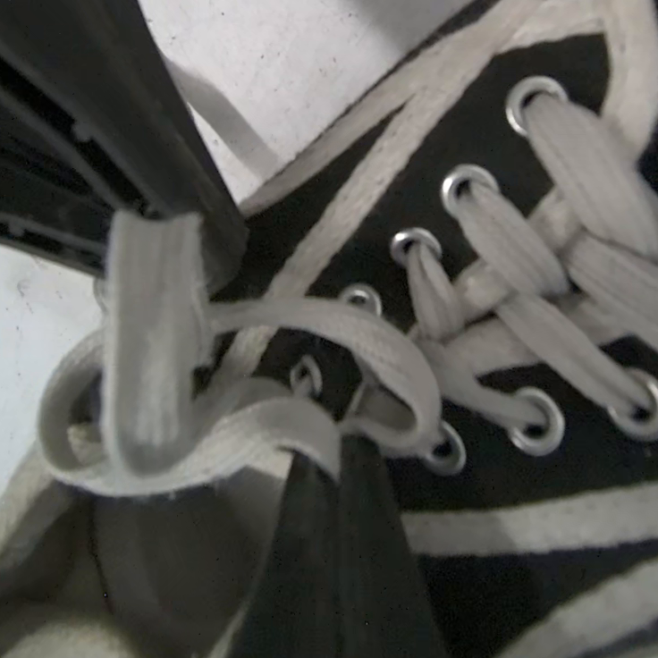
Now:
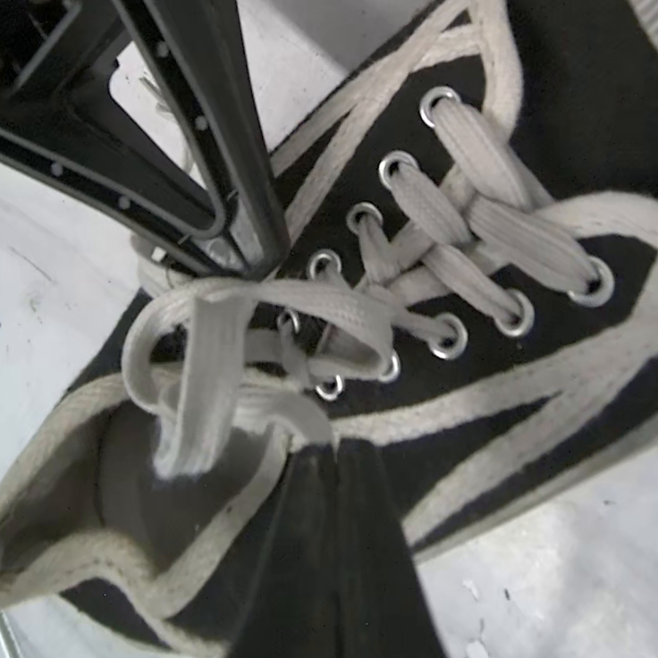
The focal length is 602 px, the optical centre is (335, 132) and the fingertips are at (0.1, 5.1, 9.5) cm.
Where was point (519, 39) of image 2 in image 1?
out of view
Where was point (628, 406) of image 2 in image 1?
out of view
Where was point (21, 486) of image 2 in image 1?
out of view
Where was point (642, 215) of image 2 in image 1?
out of view
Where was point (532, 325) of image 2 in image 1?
out of view
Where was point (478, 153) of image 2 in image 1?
[594, 175]
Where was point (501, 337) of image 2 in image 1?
[619, 436]
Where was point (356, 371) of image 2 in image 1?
[392, 440]
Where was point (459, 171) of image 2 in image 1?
[561, 199]
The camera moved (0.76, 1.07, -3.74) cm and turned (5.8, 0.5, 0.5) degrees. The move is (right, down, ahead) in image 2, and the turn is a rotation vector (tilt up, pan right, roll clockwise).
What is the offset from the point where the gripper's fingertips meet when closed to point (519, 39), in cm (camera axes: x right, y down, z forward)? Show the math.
Match in image 1: out of view, so can't triangulate
Depth ≈ 12.4 cm
Right of the camera = (x - centre x) * depth / focal length = (519 - 335) * 12.4 / 602 = 3.8 cm
Down from the camera = (y - centre y) * depth / focal length = (39 - 132) * 12.4 / 602 = -1.9 cm
From the fingertips = (right, down, depth) - fingertips = (3.8, -1.9, 12.4) - (0.1, 5.1, 9.5) = (3.7, -7.0, 2.9) cm
Would the fingertips close on that exact spot? no
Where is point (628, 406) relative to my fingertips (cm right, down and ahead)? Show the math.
Match in image 1: out of view, so can't triangulate
Depth ≈ 10.7 cm
Right of the camera ≈ 5.2 cm
Down from the camera ≈ 4.6 cm
From the fingertips = (right, down, depth) - fingertips = (5.2, 4.6, 10.7) - (0.1, 5.1, 9.5) = (5.1, -0.5, 1.2) cm
Would the fingertips close on that exact spot? no
